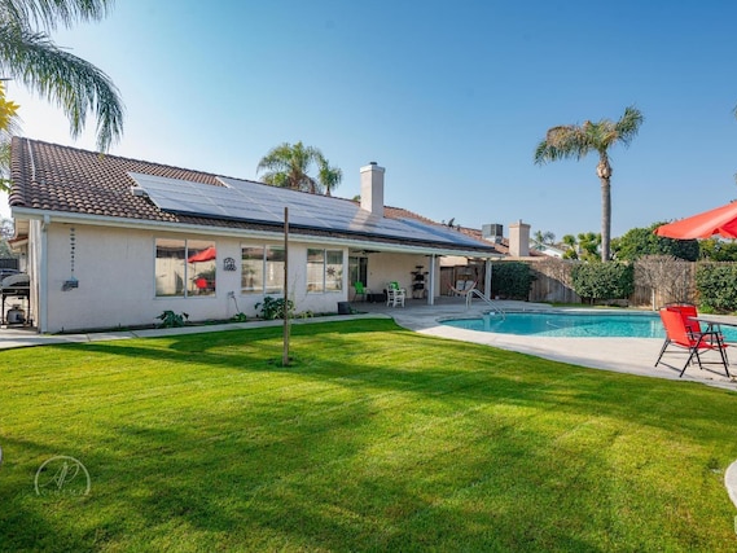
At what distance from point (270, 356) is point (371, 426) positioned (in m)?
3.89

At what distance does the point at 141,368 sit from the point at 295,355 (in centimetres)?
265

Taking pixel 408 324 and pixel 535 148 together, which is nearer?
pixel 408 324

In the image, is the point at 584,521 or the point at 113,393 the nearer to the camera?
the point at 584,521

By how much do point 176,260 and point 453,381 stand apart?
30.6 ft

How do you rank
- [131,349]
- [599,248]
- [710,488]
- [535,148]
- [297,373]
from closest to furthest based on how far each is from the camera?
1. [710,488]
2. [297,373]
3. [131,349]
4. [535,148]
5. [599,248]

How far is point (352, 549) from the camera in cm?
257

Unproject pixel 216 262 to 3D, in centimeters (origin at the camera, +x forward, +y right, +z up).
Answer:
(1302, -479, 45)

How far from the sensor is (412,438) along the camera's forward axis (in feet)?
14.2

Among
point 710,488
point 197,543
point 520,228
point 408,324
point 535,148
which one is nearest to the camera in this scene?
point 197,543

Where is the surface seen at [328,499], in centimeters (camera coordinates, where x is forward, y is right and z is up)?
(313, -31, -169)

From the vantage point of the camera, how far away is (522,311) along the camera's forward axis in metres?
20.0

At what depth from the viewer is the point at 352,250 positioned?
67.5ft

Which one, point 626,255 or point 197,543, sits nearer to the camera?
point 197,543

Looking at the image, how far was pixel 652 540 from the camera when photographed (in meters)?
2.76

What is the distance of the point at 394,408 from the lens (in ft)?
17.1

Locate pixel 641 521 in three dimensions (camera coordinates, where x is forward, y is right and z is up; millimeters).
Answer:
(2978, 1980, -1774)

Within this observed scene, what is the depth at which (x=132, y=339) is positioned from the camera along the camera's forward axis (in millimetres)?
9555

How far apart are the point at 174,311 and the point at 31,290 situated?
5365 mm

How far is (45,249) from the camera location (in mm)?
10011

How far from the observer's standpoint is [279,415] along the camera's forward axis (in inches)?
193

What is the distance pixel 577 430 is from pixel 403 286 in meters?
19.4

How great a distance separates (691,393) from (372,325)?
8182mm
